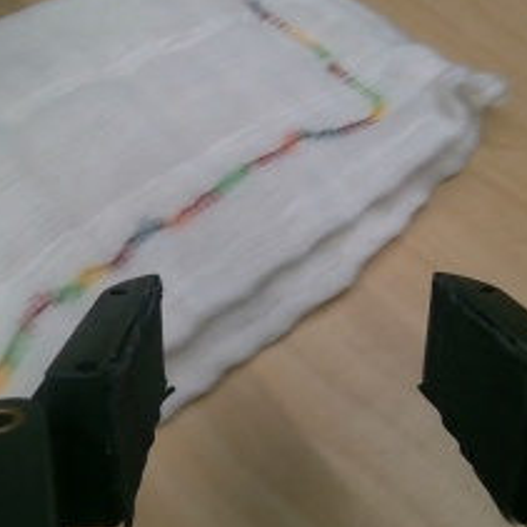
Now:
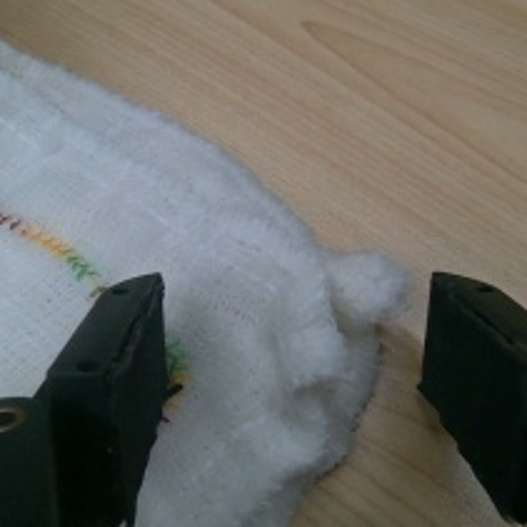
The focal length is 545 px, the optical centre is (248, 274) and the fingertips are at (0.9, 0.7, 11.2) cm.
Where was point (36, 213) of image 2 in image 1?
[294, 22]
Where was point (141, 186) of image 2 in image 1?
[353, 23]
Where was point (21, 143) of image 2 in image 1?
out of view
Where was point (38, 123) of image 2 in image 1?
out of view
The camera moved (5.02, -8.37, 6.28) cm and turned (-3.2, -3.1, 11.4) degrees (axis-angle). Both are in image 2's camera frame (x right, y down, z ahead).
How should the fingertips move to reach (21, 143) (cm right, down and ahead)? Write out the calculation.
Match in image 1: out of view, so can't triangulate
Depth by eye ≈ 11.2 cm
Right of the camera = (x - centre x) × depth / focal length = (21 - 248) × 11.2 / 545 = -4.7 cm
Down from the camera = (y - centre y) × depth / focal length = (143 - 274) × 11.2 / 545 = -2.7 cm
From the fingertips = (right, down, depth) - fingertips = (-4.7, -2.7, 11.2) - (0.9, 0.7, 11.2) = (-5.6, -3.4, 0.0) cm
Would closing now pinch that exact spot? no
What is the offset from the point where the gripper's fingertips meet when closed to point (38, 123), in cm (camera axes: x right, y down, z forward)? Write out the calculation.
Match in image 1: out of view, so can't triangulate
Depth by eye ≈ 11.5 cm
Right of the camera = (x - centre x) × depth / focal length = (38 - 248) × 11.5 / 545 = -4.4 cm
Down from the camera = (y - centre y) × depth / focal length = (123 - 274) × 11.5 / 545 = -3.2 cm
From the fingertips = (right, down, depth) - fingertips = (-4.4, -3.2, 11.5) - (0.9, 0.7, 11.2) = (-5.3, -3.9, 0.3) cm
Would closing now pinch that exact spot? no
